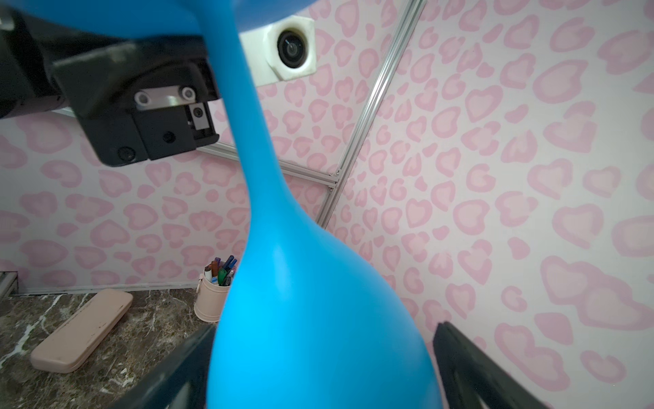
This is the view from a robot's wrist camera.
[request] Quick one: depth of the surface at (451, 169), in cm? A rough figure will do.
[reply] Somewhere near 53 centimetres.
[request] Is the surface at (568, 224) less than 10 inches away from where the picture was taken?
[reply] no
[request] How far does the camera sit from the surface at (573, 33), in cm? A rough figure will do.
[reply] Estimated at 40 centimetres.
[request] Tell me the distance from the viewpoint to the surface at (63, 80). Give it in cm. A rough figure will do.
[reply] Its depth is about 9 centimetres.
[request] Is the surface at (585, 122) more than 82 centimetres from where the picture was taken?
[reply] no
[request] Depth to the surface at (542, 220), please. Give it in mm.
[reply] It's 399 millimetres away.
